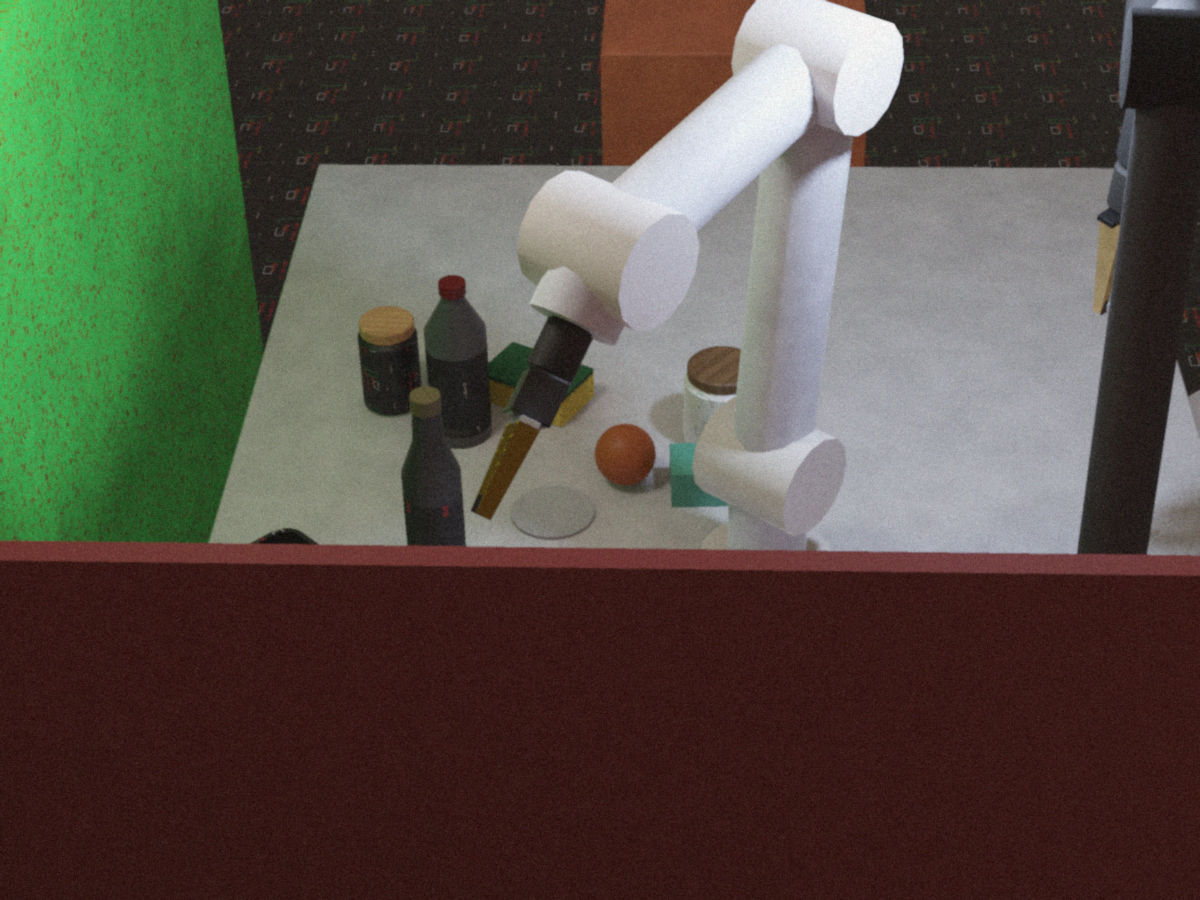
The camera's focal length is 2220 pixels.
[request] What is the distance between the camera and the ball at pixel (625,454), in feet? Round it. Digits only.
[reply] 8
[request] From where the camera stands, is the bottle at pixel (431,478) or the spot at (115,652) closer?
[reply] spot at (115,652)
[request] the depth at the coaster at pixel (552,512), in feet? Round it. Digits only.
[reply] 8
[request] In this image, which is closer: the spot at (745,48) or the spot at (169,146)?
[reply] spot at (745,48)
[request] For my depth test, please say which of the spot at (751,382) and the spot at (465,425) is the farther object.
[reply] spot at (465,425)
